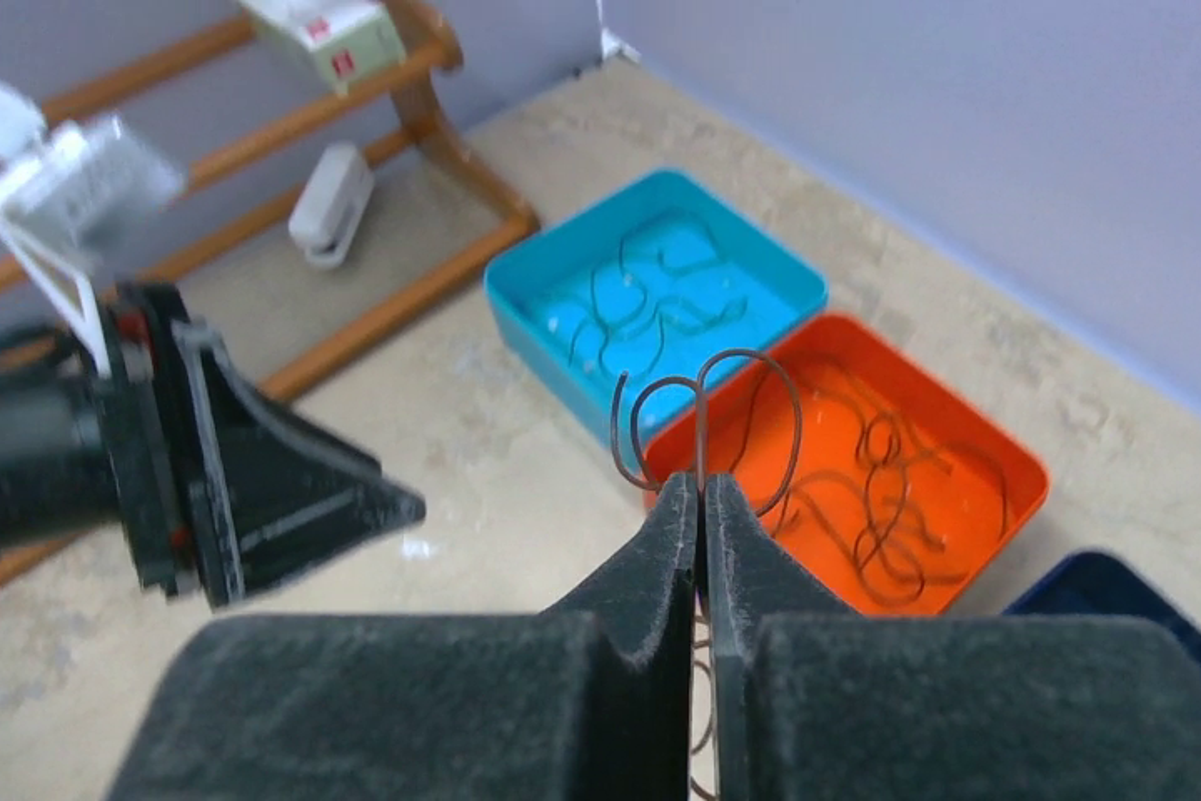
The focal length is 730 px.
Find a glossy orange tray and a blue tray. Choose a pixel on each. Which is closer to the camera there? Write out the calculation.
Glossy orange tray: pixel (918, 488), depth ~ 48.0 cm
Blue tray: pixel (653, 284), depth ~ 57.7 cm
Depths: 48.0 < 57.7
Closer to the camera: glossy orange tray
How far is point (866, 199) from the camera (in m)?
0.634
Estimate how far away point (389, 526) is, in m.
0.305
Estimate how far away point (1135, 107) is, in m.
0.433
